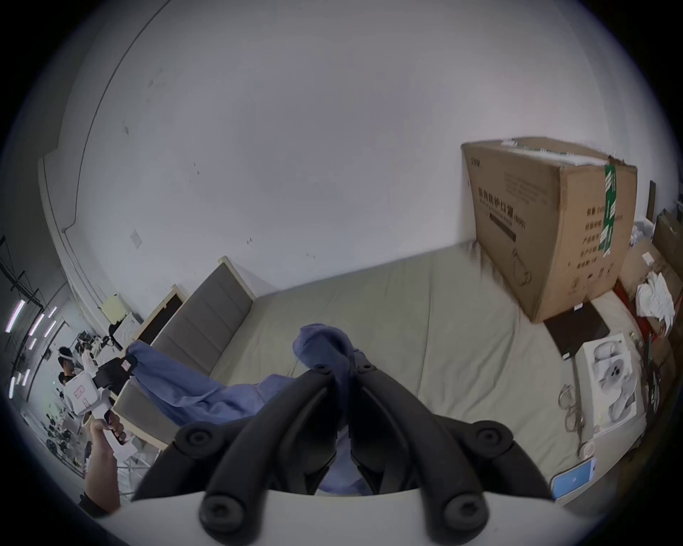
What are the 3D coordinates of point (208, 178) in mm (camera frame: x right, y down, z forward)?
(-787, -561, 942)

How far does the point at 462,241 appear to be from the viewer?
95.9 centimetres

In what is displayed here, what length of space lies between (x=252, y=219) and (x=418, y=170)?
0.916 m

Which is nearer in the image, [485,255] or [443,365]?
[443,365]

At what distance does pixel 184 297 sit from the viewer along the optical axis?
5.296 feet

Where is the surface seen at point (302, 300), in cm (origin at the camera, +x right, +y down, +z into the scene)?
(-22.0, 15.3, 113.2)

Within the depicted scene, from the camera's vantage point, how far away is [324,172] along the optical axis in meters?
0.874

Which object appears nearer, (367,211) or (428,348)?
(428,348)

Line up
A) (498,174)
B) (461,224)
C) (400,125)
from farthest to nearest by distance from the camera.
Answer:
(461,224) → (400,125) → (498,174)

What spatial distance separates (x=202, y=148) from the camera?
32.74 inches

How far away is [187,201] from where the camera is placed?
103.9 cm

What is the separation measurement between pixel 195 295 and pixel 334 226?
88.5 centimetres

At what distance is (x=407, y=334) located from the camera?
67.5 cm

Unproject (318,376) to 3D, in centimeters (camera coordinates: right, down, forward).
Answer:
(-1.0, 4.7, 8.4)

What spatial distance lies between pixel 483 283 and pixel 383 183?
2.045 ft

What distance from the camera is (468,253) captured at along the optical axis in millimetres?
869

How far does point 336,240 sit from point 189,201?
1025mm

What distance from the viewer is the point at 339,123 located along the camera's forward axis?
0.729 m

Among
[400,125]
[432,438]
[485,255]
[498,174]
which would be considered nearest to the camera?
[432,438]

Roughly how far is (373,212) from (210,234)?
1068mm

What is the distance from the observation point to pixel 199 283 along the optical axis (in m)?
1.482

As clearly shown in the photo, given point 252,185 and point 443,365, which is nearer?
point 443,365

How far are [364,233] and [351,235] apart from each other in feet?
0.220
